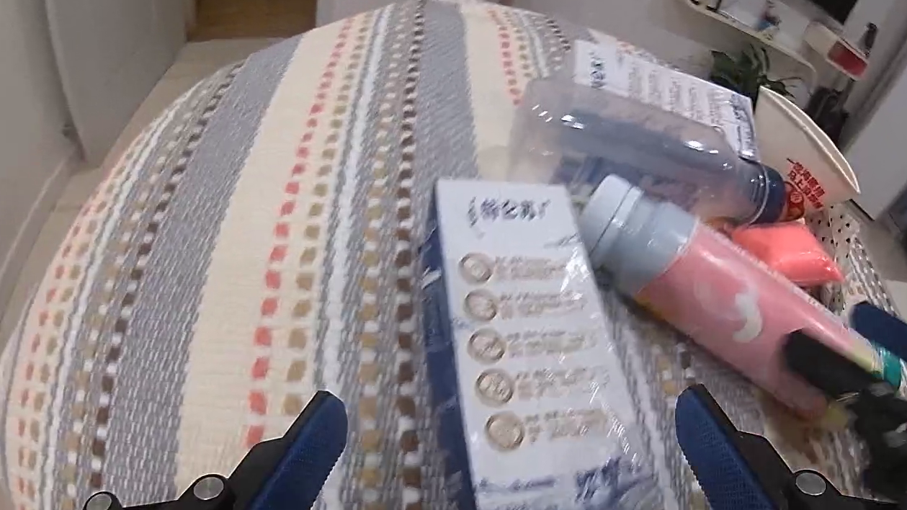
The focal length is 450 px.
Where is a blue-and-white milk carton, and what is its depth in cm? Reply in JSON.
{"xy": [536, 359], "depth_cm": 13.4}
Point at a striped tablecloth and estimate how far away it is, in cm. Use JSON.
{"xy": [226, 266], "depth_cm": 15.8}
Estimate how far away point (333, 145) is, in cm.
21.1
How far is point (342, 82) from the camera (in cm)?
24.3
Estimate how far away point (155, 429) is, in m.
0.113
